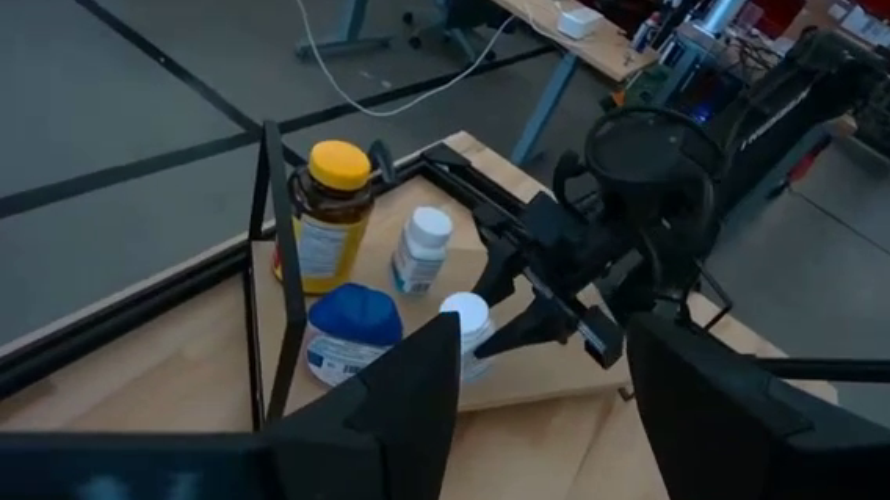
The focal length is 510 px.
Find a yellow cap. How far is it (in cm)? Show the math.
Position in the image: (339, 162)
Edge pixels: (309, 166), (370, 166)
Apparent size = 370 - 309 = 61 px
True size ~ 4.7 cm
Distance from the camera = focal length * true size / apparent size = 510 * 4.7 / 61 = 39.3 cm
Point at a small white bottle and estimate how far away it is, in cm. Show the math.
Position in the image: (419, 256)
Edge pixels: (406, 291), (437, 209)
Apparent size = sqrt((437 - 406)**2 + (291 - 209)**2) = 88 px
True size ~ 8.8 cm
Distance from the camera = focal length * true size / apparent size = 510 * 8.8 / 88 = 51.0 cm
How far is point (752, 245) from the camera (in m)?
3.095
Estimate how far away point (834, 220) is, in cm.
401.1
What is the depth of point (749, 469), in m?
0.065
